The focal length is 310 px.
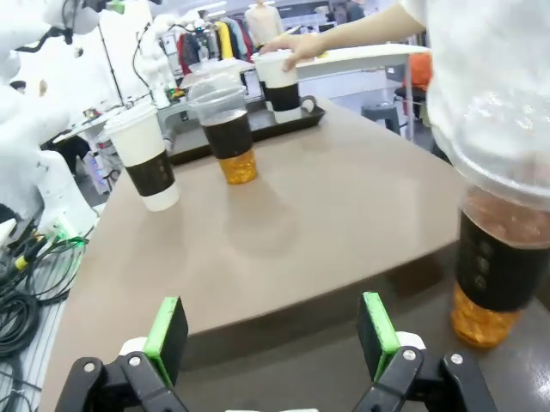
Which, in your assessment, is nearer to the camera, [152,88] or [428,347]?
[428,347]

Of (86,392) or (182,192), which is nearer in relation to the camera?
(86,392)

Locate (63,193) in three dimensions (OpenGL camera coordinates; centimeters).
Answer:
(-57.3, 5.7, -70.3)

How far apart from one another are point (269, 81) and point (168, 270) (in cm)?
48.7

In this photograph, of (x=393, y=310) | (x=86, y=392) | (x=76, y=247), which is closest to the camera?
(x=86, y=392)

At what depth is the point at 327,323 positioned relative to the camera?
248 mm

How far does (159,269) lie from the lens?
1.195ft

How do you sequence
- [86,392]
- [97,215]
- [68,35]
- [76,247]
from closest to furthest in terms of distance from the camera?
1. [86,392]
2. [68,35]
3. [76,247]
4. [97,215]

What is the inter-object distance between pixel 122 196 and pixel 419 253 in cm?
54.3

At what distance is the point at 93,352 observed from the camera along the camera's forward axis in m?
0.266

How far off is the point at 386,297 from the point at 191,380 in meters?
0.180

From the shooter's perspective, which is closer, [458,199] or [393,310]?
[393,310]

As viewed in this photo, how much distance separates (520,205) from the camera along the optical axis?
0.123 metres

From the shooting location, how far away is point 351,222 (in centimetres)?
36.4

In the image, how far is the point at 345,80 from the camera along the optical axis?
4.533 m

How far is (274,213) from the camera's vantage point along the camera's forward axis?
16.43 inches

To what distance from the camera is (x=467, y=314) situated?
18.7cm

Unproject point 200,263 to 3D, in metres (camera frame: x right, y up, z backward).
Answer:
(-0.089, -0.057, -0.359)

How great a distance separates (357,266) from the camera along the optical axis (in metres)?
0.304

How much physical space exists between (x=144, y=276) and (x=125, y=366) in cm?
29.7

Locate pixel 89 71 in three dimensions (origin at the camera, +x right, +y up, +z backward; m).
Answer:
(-1.527, 1.179, -2.049)

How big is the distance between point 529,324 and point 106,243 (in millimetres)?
550

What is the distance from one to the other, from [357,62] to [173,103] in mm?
1420
